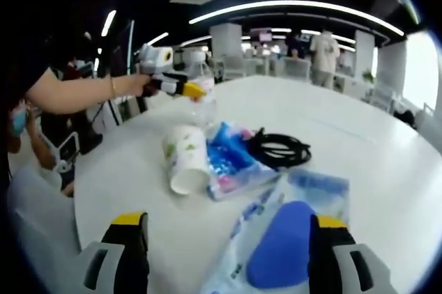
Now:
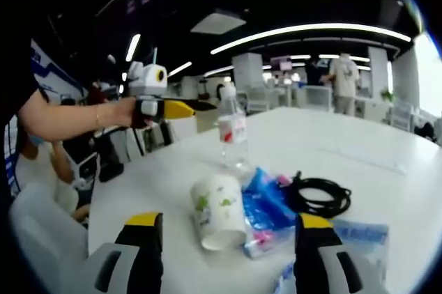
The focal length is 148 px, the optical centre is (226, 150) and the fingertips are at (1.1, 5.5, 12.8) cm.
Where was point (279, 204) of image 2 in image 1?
[241, 152]
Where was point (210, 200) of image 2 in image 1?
[177, 146]
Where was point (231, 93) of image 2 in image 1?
[200, 57]
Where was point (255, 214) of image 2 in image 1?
[219, 162]
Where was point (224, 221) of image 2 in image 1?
[188, 161]
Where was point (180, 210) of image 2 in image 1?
[153, 162]
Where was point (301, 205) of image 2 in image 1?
[262, 155]
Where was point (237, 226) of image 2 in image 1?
[200, 166]
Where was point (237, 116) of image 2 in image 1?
[205, 78]
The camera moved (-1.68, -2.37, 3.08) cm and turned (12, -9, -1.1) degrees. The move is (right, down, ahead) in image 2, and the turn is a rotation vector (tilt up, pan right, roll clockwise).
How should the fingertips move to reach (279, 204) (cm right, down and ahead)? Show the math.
In image 1: (241, 152)
Lens distortion: too large to triangulate
Depth ≈ 17.2 cm
Right of the camera ≈ 6.7 cm
Down from the camera ≈ 6.9 cm
From the fingertips = (right, down, depth) − fingertips = (6.7, 6.9, 17.2) − (1.1, 5.5, 12.8) = (5.6, 1.4, 4.4) cm
Between the fingers? no
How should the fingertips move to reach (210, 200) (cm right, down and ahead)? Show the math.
In image 1: (177, 146)
Lens distortion: too large to triangulate
Depth ≈ 16.3 cm
Right of the camera ≈ -1.9 cm
Down from the camera ≈ 5.8 cm
From the fingertips = (right, down, depth) − fingertips = (-1.9, 5.8, 16.3) − (1.1, 5.5, 12.8) = (-3.0, 0.3, 3.5) cm
Between the fingers? no
